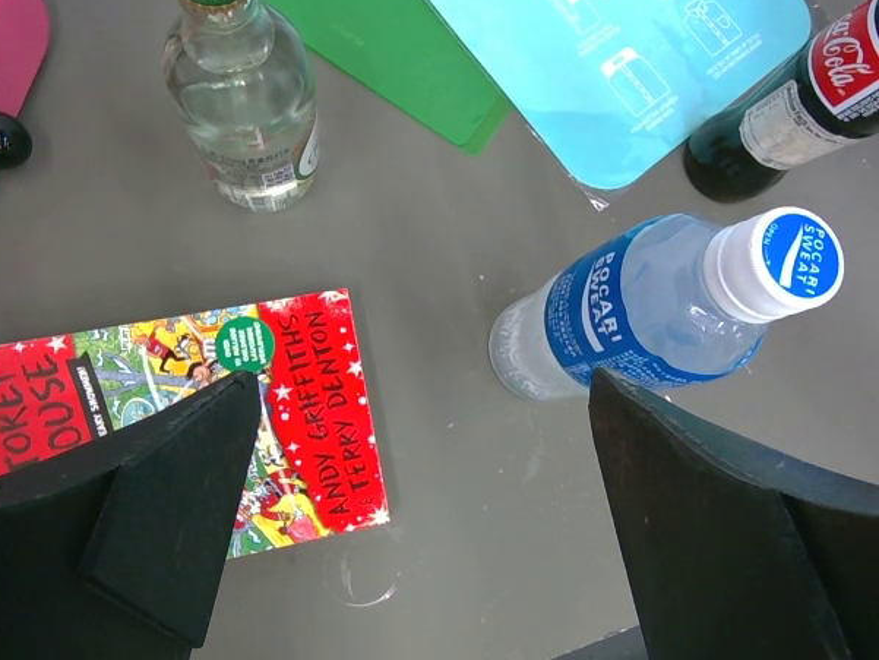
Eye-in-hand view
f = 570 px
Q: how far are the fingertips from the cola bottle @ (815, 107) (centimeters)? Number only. 27.4
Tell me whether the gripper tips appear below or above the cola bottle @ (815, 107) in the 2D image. Below
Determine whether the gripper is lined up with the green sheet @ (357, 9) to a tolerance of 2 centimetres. no
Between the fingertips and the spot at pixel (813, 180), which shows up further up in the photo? The spot at pixel (813, 180)
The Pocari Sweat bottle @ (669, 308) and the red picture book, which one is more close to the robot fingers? Pocari Sweat bottle
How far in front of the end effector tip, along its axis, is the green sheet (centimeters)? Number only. 31.5
